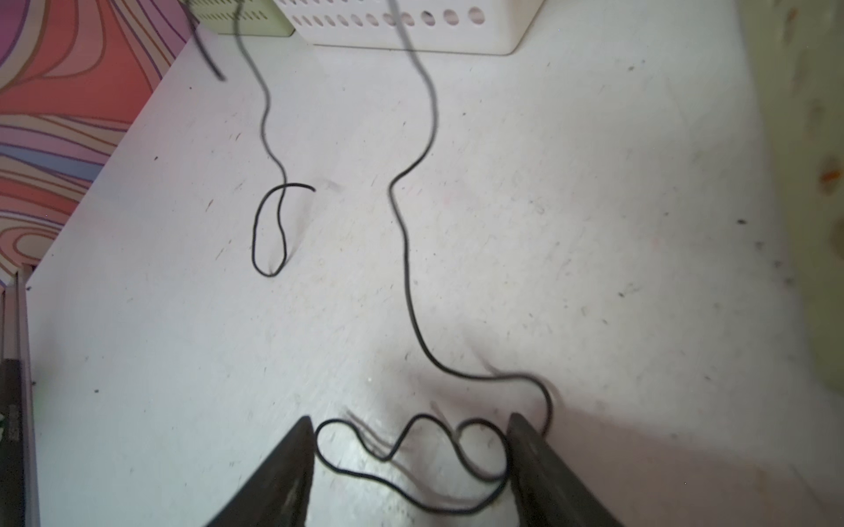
### Which vertical adjustment, up or down in the camera picture, aims the jaws straight at the white basket @ (464, 26)?
Options: down | up
up

### Lateral offset, tool tip to the white basket @ (464, 26)?
Options: left: 32 millimetres | right: 32 millimetres
right: 32 millimetres

### What is the depth gap between the gripper fingertips and the white basket @ (464, 26), along the approach direction only?
Options: 121 millimetres | 204 millimetres | 71 millimetres | 42 millimetres
121 millimetres

